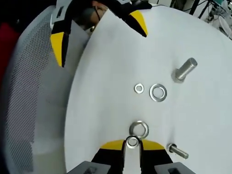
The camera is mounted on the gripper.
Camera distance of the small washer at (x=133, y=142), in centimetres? 11.7 cm
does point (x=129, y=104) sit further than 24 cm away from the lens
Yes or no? no
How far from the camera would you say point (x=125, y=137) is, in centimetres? 15.8 cm
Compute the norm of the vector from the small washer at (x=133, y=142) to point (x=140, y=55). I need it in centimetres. 17.9 cm
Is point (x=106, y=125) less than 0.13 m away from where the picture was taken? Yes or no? no
